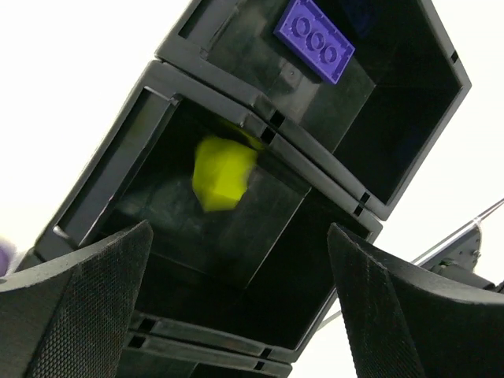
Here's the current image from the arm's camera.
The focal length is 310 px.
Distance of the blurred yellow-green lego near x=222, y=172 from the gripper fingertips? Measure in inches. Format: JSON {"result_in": 1.7}
